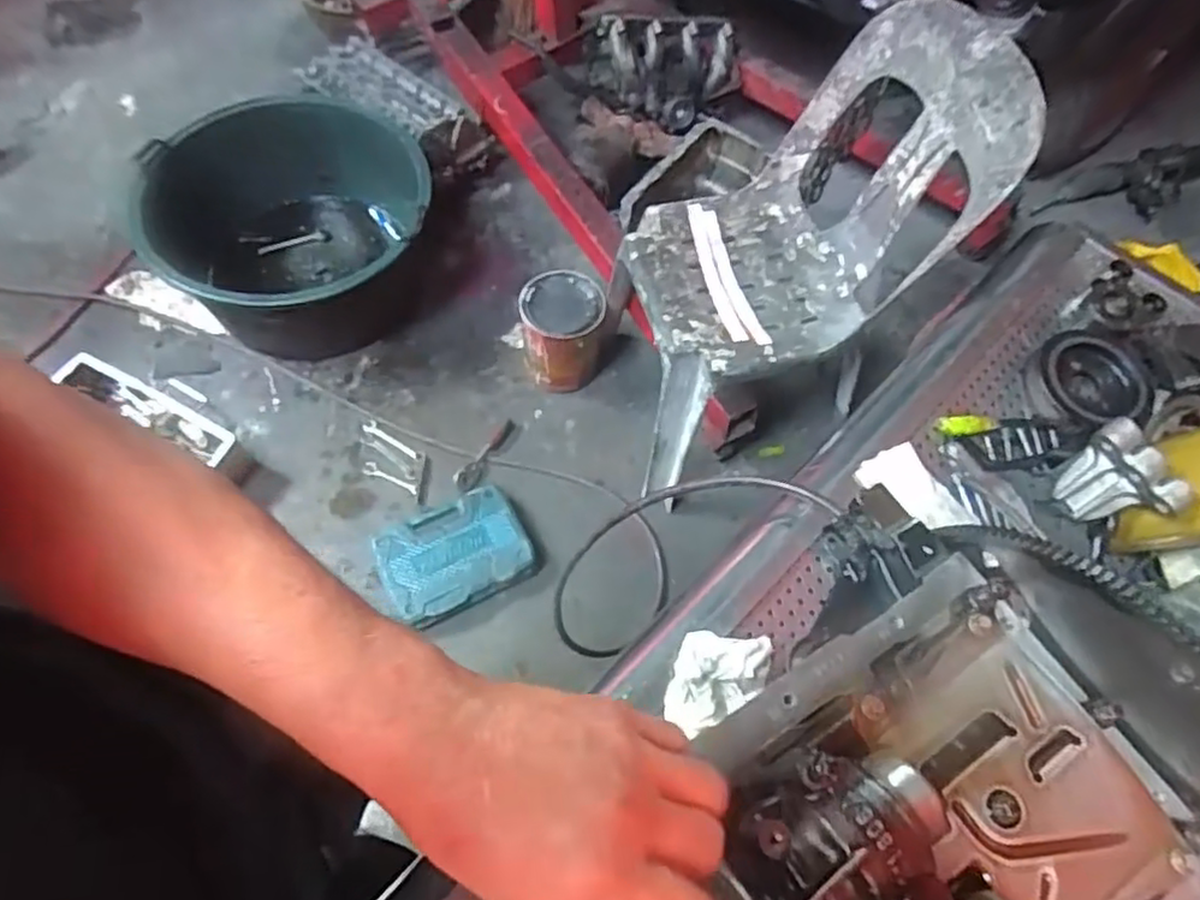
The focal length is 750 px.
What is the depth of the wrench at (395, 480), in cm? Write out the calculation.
Opposite edges: (366, 470), (420, 495)
Real size across the line of sight ≈ 12.2 cm
Size in pixels = sqrt((420 - 366)^2 + (495 - 470)^2) = 60 px
Distance = focal length * real size / size in pixels = 750 * 12.2 / 60 = 152.5 cm
